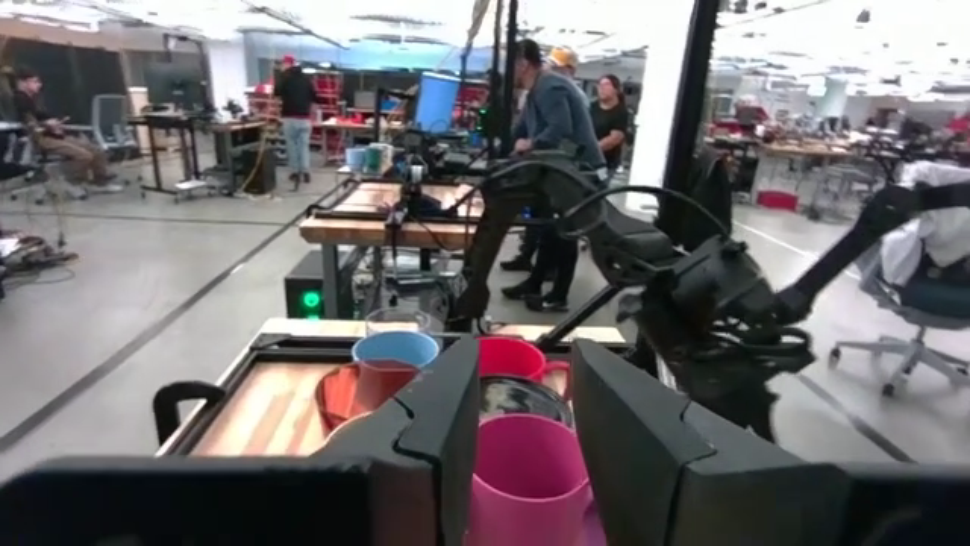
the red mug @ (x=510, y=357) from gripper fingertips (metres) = 0.381
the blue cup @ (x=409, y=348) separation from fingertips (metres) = 0.373
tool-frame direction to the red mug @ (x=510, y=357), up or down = down
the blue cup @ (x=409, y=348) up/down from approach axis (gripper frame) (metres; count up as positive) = -0.169
